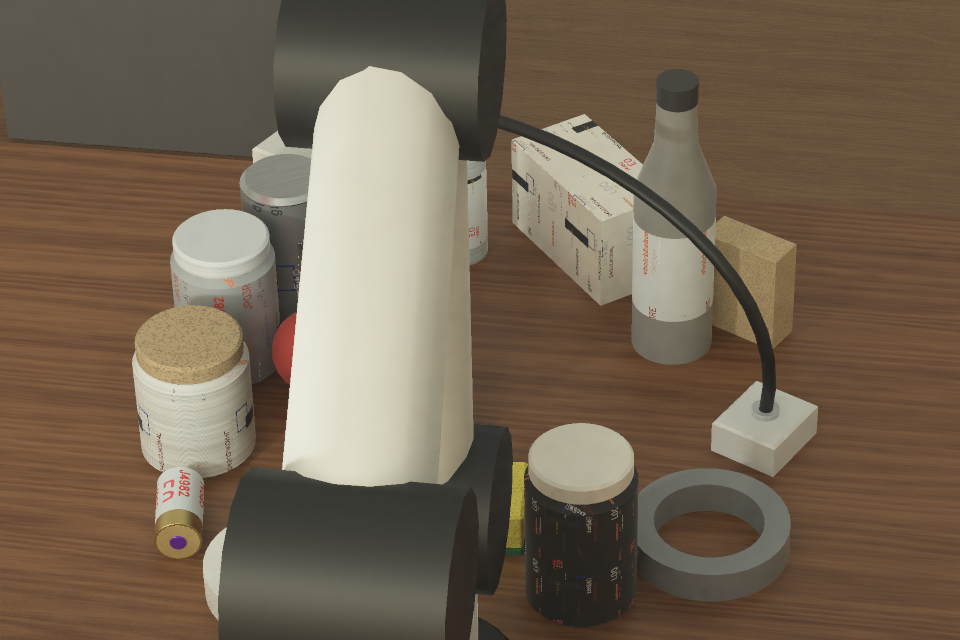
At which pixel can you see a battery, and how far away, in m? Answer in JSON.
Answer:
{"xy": [179, 513], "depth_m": 2.119}

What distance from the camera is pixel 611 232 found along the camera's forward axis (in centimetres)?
231.5

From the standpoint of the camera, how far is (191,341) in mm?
2160

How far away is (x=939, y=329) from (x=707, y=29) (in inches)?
81.98

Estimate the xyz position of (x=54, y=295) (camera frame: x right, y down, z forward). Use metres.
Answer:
(-0.327, -0.019, 2.376)

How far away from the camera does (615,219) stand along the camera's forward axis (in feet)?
7.58

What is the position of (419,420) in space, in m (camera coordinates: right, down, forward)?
(-0.031, 0.051, 1.561)

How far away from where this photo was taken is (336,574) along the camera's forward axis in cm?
149.1

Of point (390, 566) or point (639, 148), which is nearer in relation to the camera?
point (390, 566)

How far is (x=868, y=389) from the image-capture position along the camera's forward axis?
89.17 inches

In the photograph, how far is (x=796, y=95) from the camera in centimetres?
422.1

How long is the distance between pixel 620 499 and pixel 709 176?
0.31 metres

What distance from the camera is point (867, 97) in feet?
13.83

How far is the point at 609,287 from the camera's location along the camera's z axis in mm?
2345

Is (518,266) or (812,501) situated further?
(518,266)

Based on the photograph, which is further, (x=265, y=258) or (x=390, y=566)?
(x=265, y=258)

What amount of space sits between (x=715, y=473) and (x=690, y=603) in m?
0.11

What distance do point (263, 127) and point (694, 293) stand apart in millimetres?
1900
